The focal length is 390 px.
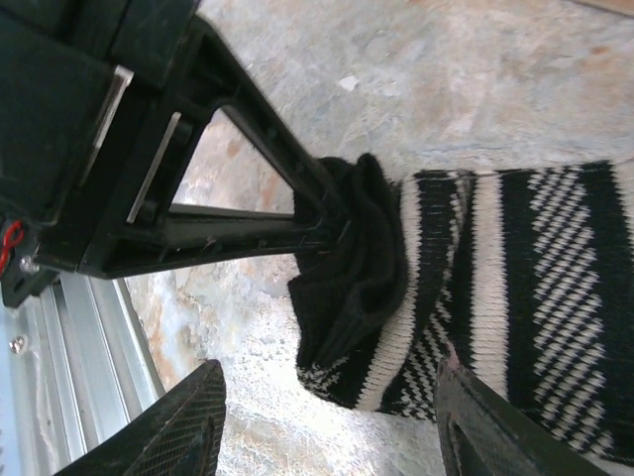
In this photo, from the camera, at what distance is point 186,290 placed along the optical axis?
0.20 m

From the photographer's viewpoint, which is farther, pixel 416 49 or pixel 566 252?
pixel 416 49

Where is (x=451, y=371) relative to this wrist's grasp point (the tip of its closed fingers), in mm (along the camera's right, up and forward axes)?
(26, 6, -12)

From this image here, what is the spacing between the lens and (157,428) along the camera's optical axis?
62 mm

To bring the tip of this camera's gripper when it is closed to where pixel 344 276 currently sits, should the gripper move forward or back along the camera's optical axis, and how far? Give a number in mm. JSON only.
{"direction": "forward", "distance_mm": 38}

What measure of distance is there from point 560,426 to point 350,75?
173 mm

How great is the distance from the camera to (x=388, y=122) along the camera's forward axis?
17.7 centimetres

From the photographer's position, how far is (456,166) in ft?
0.51

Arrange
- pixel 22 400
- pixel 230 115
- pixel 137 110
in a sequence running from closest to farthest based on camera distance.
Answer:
1. pixel 137 110
2. pixel 230 115
3. pixel 22 400

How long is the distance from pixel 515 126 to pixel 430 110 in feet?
0.12

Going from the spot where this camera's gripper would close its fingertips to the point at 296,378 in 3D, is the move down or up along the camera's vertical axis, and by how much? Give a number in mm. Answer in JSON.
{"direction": "down", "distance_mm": 20}

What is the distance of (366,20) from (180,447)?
0.709ft

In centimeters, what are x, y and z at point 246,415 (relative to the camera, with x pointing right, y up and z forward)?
(-3.0, -7.1, 15.6)

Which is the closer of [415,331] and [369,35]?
[415,331]

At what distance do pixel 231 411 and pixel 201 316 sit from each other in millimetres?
47

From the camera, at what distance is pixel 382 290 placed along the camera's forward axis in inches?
5.19

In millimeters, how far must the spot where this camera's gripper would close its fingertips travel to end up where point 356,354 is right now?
46

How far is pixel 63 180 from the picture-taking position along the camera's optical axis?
0.06 m

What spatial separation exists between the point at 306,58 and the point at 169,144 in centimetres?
15.4

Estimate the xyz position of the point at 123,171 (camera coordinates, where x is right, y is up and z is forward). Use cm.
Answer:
(-4.2, 1.4, 8.1)

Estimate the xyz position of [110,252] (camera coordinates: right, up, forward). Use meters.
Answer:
(-0.048, -0.003, 0.087)

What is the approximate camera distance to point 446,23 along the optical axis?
0.18 m

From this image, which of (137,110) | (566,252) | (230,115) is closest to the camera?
(137,110)

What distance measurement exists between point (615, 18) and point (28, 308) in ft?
1.16

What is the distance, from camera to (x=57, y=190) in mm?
64

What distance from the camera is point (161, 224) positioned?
0.10 m

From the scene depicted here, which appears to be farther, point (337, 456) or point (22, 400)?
point (22, 400)
